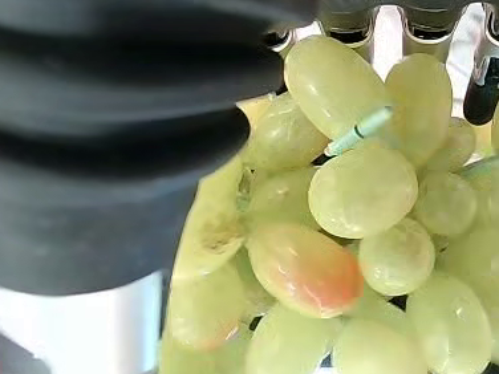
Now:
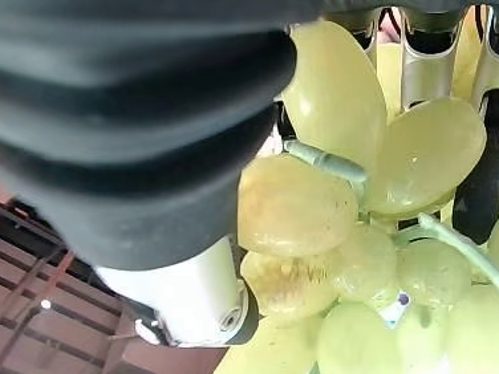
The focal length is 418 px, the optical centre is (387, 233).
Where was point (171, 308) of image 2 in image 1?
on the gripper
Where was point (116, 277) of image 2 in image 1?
on the gripper
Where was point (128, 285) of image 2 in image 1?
on the gripper
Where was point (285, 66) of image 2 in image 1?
on the gripper
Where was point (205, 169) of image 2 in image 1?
on the gripper
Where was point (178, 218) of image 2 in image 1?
on the gripper
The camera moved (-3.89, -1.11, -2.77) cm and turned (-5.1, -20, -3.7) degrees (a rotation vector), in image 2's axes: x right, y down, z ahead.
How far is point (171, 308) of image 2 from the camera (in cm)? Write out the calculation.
Same point in image 1: it moves with the camera, so can't triangulate
Depth by eye: about 8.1 cm
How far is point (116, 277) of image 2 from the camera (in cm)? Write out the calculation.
Same point in image 1: it moves with the camera, so can't triangulate
Depth by eye: about 7.0 cm
